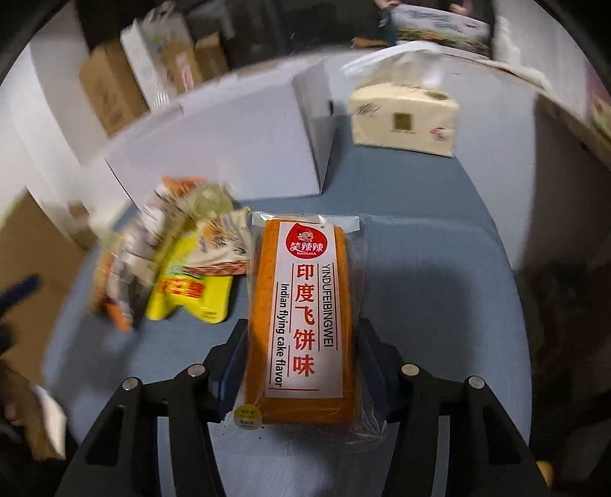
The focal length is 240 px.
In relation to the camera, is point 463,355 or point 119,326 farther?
point 119,326

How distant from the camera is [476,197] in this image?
18.8cm

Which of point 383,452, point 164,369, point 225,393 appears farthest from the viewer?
point 164,369

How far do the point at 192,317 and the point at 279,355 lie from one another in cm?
11.0

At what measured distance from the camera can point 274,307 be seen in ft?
0.367

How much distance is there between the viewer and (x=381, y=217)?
195 millimetres

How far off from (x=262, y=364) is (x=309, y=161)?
174 mm

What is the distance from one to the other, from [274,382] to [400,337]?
0.084m

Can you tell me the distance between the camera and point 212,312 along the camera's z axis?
0.529 feet

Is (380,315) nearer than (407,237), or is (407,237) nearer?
(380,315)

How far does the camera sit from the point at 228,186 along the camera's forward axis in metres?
0.239

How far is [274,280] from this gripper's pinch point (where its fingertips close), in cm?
3.3

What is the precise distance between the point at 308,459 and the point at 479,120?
552 mm

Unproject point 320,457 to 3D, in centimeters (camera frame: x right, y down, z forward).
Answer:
(1.1, 11.0, 10.0)

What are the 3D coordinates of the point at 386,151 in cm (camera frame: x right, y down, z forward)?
(10.8, -14.2, 25.9)

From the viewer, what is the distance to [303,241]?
13.6cm

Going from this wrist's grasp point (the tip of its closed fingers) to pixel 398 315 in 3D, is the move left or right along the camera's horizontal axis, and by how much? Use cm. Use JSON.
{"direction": "right", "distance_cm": 6.3}

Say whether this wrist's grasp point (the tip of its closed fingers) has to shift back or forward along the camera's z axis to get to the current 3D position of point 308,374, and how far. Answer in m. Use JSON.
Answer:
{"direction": "back", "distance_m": 0.034}

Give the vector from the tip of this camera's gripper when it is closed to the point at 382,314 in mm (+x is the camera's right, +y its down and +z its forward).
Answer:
(52, -4, 16)

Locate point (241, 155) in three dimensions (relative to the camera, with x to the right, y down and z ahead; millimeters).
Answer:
(-57, -105, 204)

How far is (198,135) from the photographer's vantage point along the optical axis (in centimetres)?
18.7

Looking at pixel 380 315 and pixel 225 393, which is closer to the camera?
pixel 225 393

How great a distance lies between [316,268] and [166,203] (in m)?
0.169

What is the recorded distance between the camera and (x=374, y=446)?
9.7 centimetres

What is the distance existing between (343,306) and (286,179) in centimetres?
15.3

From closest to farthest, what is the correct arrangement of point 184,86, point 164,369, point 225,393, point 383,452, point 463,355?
point 225,393 → point 383,452 → point 463,355 → point 164,369 → point 184,86

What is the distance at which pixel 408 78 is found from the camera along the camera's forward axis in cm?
19.8
